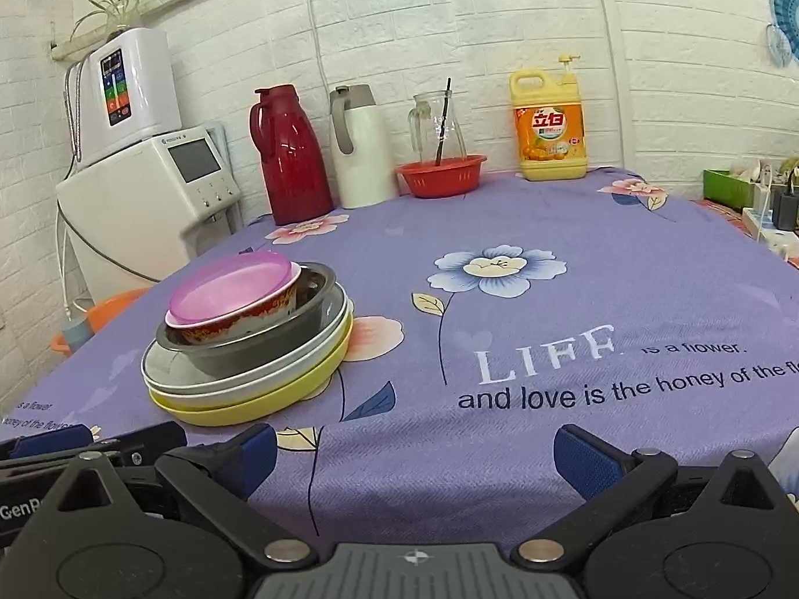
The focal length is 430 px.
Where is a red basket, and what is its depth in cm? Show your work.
Location: (458, 174)
Endpoints: (406, 183), (479, 173)
Span in pixels = sqrt((479 - 406)^2 + (183 - 173)^2) = 74 px
Real span: about 14.4 cm
Depth = focal length * real span / span in pixels = 430 * 14.4 / 74 = 83.7 cm
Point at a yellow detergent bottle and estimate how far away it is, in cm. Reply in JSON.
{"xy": [549, 109], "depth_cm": 75.7}
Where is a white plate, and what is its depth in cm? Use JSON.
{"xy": [271, 382], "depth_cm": 25.4}
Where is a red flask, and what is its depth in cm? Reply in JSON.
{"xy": [280, 127], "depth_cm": 79.1}
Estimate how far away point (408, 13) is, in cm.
78.3
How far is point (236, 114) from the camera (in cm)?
91.7
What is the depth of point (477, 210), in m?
0.660
